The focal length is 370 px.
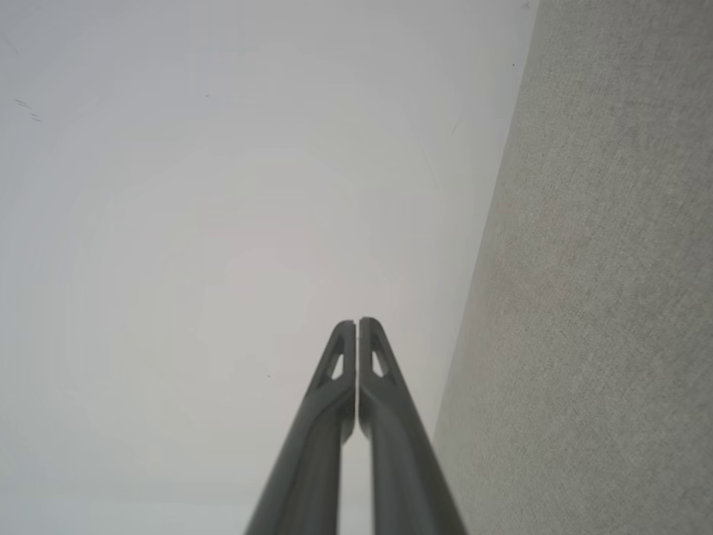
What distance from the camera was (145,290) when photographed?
0.58 meters

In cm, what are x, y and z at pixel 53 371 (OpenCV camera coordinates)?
(-53.9, 18.5, 62.6)

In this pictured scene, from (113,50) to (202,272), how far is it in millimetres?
318

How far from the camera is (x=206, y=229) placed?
0.55 meters

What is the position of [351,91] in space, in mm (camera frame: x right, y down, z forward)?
(-6, -235, 484)

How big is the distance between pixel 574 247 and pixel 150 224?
545mm

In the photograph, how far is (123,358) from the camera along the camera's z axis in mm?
629

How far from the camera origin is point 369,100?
0.49 metres

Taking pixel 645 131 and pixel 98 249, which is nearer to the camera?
pixel 645 131

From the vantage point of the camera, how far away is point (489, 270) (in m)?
0.38

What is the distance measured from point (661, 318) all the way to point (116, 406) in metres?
0.81

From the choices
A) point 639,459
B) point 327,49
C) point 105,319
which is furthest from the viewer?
point 105,319

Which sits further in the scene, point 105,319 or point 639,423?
point 105,319

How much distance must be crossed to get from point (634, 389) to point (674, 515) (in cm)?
5.3

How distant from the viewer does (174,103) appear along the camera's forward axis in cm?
47.6

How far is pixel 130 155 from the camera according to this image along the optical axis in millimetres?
498

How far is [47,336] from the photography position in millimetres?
598

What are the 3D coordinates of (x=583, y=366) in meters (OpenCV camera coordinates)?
(0.133, 0.058, 0.214)

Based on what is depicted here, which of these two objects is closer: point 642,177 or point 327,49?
point 642,177

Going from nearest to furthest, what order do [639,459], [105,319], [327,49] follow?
[639,459] → [327,49] → [105,319]

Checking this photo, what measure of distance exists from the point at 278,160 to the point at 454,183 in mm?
258

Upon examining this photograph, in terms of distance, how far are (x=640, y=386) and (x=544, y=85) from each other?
23.3cm

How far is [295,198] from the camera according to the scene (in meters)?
0.53
